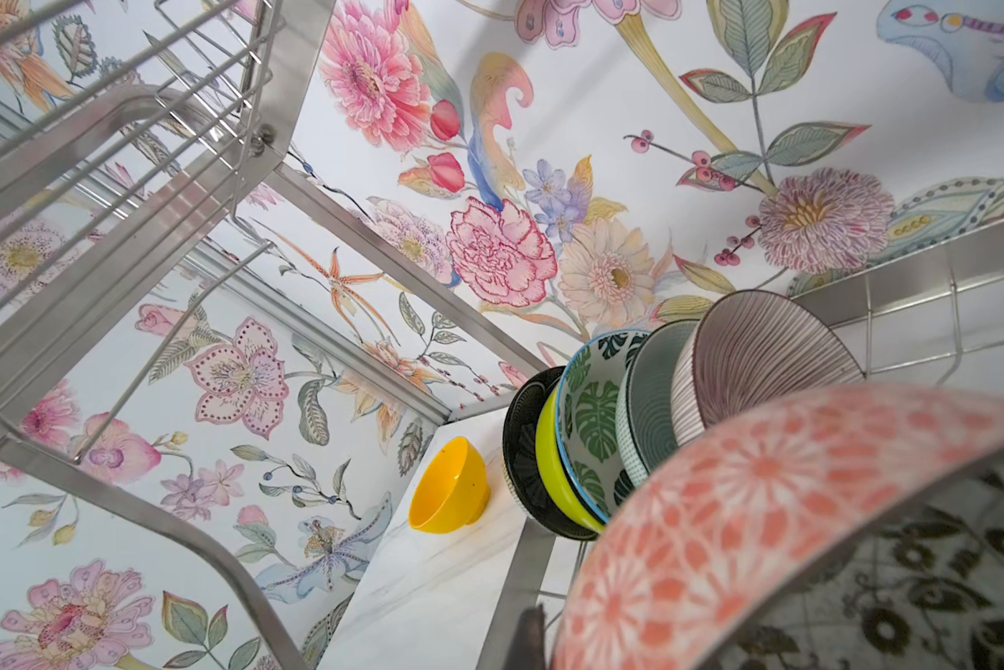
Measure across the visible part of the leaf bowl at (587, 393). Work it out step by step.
Actual span ≈ 9.8 cm
Edges: (587, 506), (606, 334)
Apparent span = sqrt((606 - 587)^2 + (506 - 334)^2) = 173 px
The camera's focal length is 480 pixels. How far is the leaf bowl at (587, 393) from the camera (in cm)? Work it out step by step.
Distance = focal length * actual span / apparent span = 480 * 9.8 / 173 = 27.2 cm
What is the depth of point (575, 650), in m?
0.065
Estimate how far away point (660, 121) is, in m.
0.348
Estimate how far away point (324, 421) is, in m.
0.825
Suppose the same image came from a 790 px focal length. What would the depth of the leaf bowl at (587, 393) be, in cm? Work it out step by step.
Distance = focal length * actual span / apparent span = 790 * 9.8 / 173 = 44.8 cm
